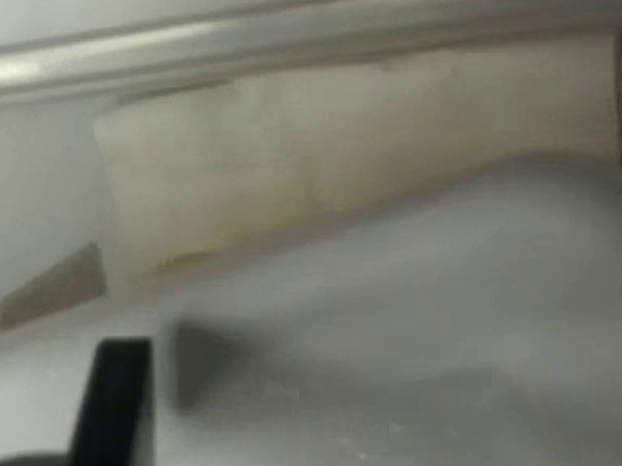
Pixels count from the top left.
From the lens, the surface at (577, 320) is about 15.2 cm away.
Along the camera's viewing axis, the surface at (175, 410) is 16.3 cm out.
Along the camera's viewing axis, the surface at (446, 436) is 15.8 cm out.
The camera is separated from the surface at (465, 290) by 15.4 cm.
The camera is separated from the surface at (492, 145) by 26.7 cm.
The surface at (521, 76) lies at roughly 26.1 cm from the camera.
The camera sees the surface at (343, 132) at a depth of 27.5 cm.
Measured point to point, the surface at (465, 290) and the surface at (343, 132) are 12.6 cm apart.
